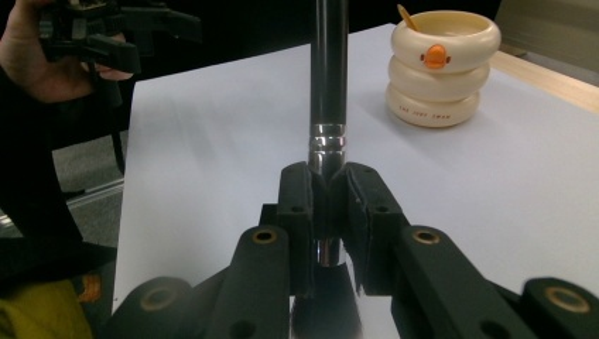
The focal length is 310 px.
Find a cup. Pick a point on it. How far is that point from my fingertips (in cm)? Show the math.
Where the fingertips would meet: at (323, 186), depth ≈ 11.2 cm
Cup: at (440, 67), depth ≈ 28.6 cm
Ahead = object depth - fingertip depth = 28.6 - 11.2 = 17.4 cm
Right of the fingertips ≈ 12.3 cm
Down from the fingertips ≈ -10.2 cm
Straight-line distance = √(ahead² + right² + down²) = √(17.4² + 12.3² + (-10.2)²) = 23.6 cm
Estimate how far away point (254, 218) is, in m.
0.272
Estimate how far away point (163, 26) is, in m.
0.317
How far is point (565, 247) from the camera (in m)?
0.221
